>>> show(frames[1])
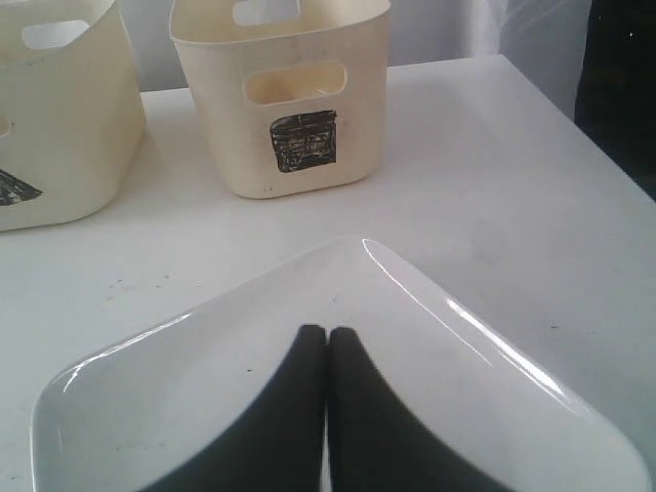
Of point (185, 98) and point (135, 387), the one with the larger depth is point (185, 98).
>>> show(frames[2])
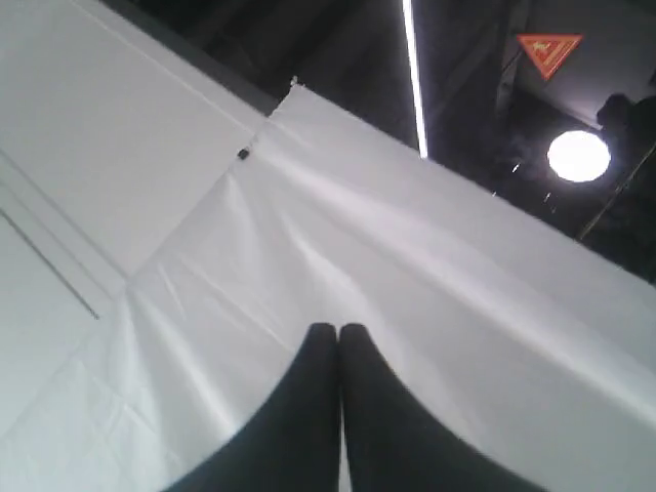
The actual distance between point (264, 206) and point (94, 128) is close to 12.6 inches.
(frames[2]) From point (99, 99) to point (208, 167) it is 9.1 inches.
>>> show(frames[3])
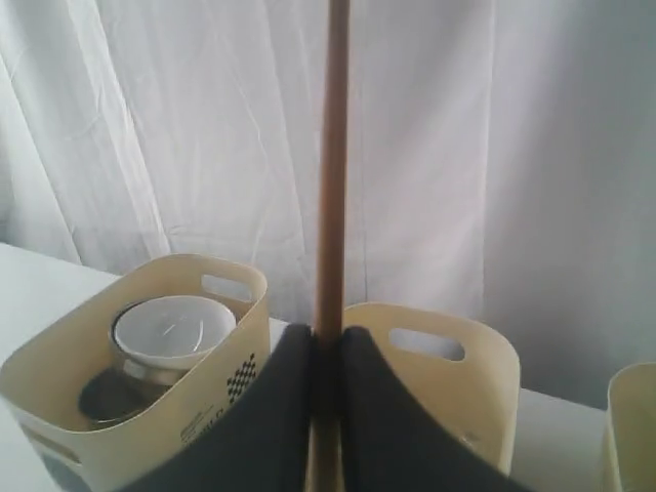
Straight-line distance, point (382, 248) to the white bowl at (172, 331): 11.3 inches.
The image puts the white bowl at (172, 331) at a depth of 21.5 inches.
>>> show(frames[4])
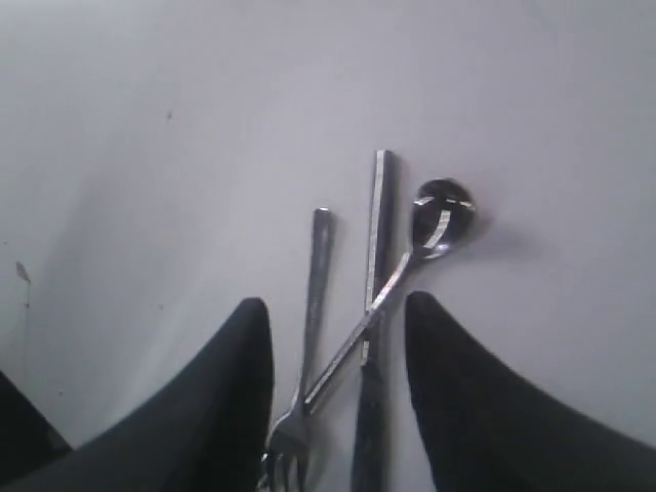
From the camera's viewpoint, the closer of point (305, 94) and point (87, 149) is point (305, 94).
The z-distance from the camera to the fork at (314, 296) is 11.3 inches.
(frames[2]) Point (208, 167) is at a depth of 27.3 inches.
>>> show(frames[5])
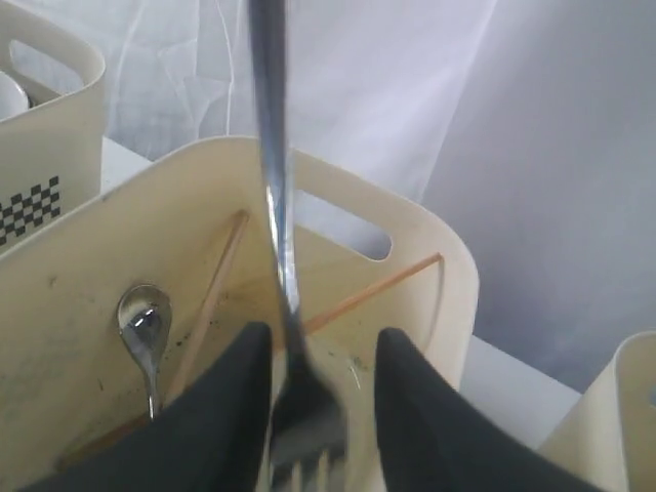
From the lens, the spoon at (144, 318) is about 12.1 inches away.
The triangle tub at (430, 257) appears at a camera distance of 11.6 inches.
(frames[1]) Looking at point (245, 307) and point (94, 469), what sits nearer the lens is point (94, 469).
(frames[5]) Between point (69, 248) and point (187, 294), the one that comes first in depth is point (69, 248).
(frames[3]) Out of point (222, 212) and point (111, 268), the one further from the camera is point (111, 268).
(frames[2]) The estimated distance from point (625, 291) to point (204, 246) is 18.9 inches.
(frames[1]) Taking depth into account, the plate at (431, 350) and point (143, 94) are 23.6 inches apart.
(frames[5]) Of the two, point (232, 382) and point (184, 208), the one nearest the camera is point (232, 382).
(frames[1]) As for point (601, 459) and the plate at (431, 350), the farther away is the plate at (431, 350).
